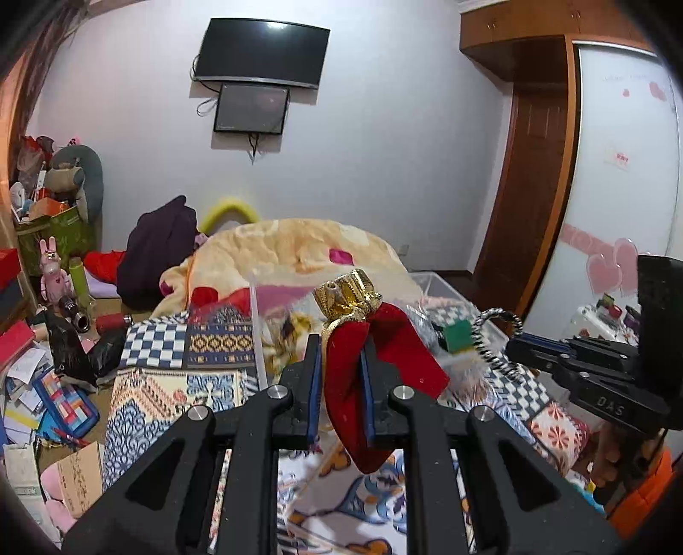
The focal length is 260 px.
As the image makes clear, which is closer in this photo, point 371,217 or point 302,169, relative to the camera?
point 302,169

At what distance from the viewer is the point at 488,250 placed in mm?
2191

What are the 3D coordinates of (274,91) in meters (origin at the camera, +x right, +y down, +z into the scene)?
(-0.373, -1.019, 1.152)

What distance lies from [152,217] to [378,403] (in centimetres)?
101.6

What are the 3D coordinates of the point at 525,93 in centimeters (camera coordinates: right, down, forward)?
(165.2, -164.3, 147.6)

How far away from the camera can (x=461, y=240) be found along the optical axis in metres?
2.242

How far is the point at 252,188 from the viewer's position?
144.6 cm

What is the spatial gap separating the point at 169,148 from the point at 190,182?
0.844 feet

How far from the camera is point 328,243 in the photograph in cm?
87.8

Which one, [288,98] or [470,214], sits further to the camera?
[470,214]

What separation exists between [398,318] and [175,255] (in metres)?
0.775

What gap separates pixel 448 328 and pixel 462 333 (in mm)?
20

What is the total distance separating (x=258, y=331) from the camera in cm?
20.5

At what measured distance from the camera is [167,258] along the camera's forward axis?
0.663 m

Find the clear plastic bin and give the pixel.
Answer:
(431, 284)

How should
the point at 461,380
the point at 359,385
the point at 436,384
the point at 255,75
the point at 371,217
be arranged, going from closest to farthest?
the point at 359,385
the point at 436,384
the point at 461,380
the point at 255,75
the point at 371,217

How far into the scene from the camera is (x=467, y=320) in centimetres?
28.6

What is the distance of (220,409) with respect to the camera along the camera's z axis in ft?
0.670

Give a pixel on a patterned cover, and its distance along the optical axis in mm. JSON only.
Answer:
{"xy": [171, 384], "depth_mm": 210}

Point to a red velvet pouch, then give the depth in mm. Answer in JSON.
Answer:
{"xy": [343, 391], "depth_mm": 100}
